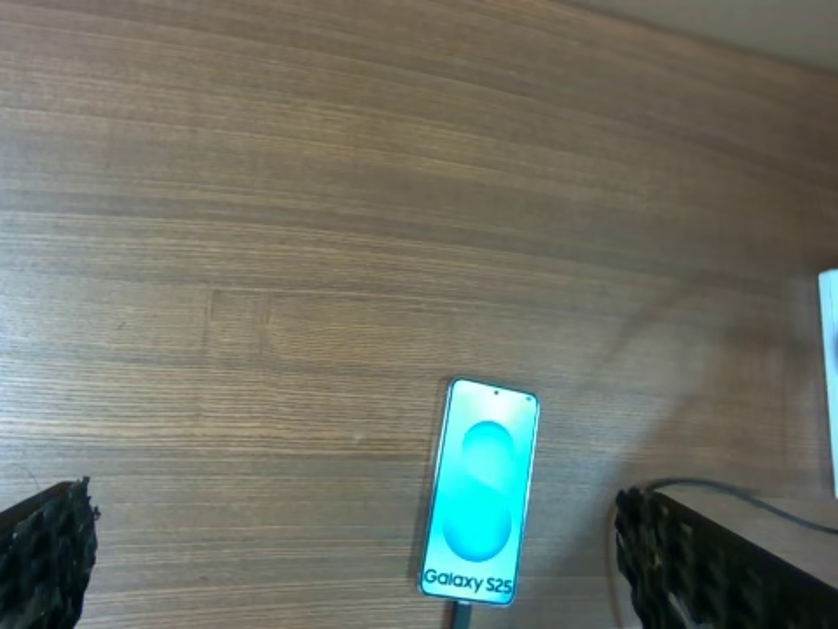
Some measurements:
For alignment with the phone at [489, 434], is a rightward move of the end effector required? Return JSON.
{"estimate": true}
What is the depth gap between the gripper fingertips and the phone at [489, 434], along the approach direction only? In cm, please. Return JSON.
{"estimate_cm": 25.2}
